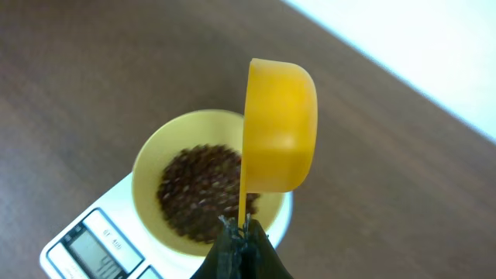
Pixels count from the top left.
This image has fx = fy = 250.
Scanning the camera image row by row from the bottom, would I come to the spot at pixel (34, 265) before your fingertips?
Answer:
yes
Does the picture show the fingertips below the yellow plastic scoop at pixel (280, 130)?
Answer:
yes
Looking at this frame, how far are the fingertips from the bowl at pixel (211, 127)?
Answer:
approximately 5.9 inches
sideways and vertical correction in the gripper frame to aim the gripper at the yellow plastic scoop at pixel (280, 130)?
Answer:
right: 0.6 inches, up: 1.1 inches
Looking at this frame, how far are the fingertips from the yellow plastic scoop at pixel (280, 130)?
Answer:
approximately 1.8 inches
